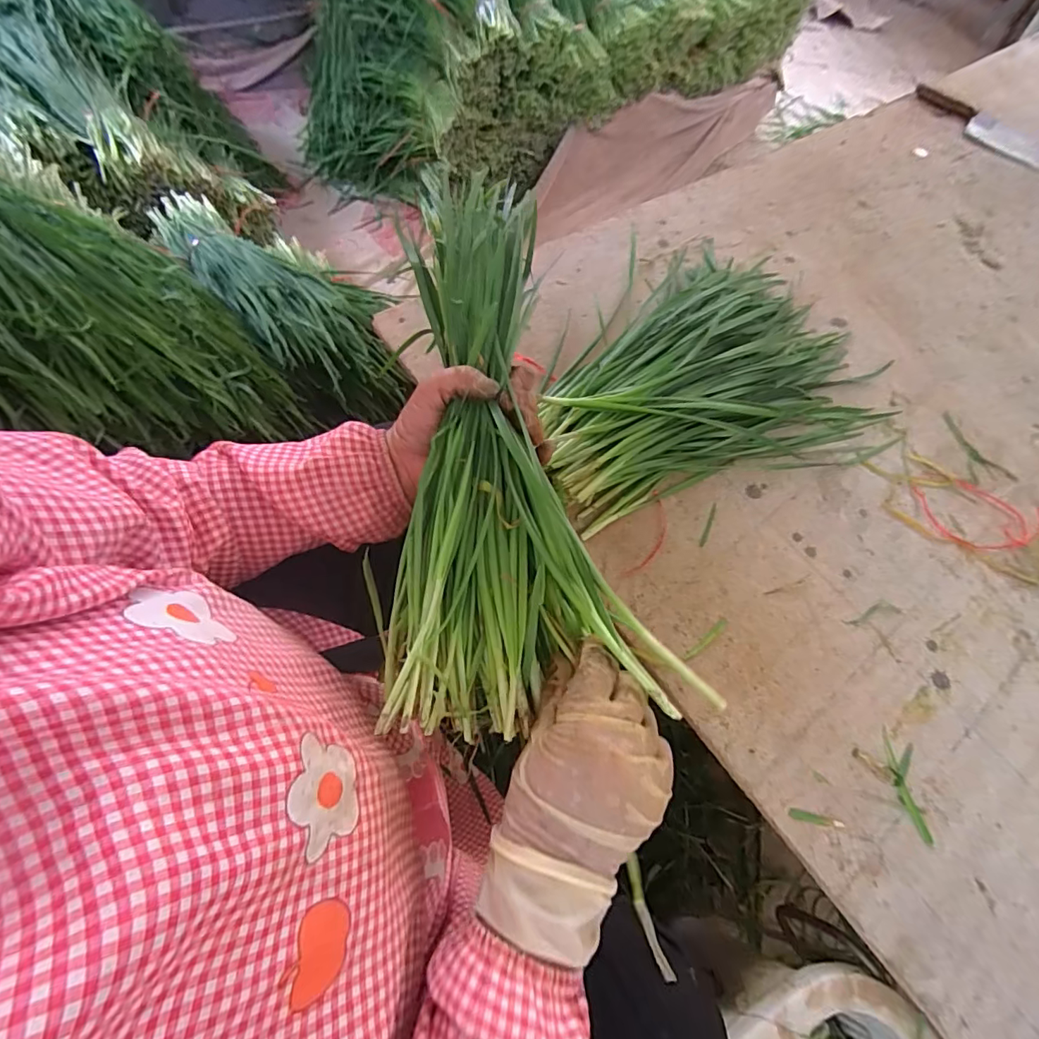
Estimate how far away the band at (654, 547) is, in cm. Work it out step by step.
Endpoints: (662, 501), (625, 578)
True size ≈ 8.6 cm
Size in the image = sqrt((662 - 625)^2 + (578 - 501)^2) = 85 px
Focal length ≈ 500 px
Depth = focal length * true size / size in the image = 500 * 8.6 / 85 = 50.6 cm
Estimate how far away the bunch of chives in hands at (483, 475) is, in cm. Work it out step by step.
Endpoints: (533, 194), (512, 739)
True size ≈ 36.6 cm
Size in the image = sqrt((533 - 512)^2 + (739 - 194)^2) = 545 px
Depth = focal length * true size / size in the image = 500 * 36.6 / 545 = 33.6 cm
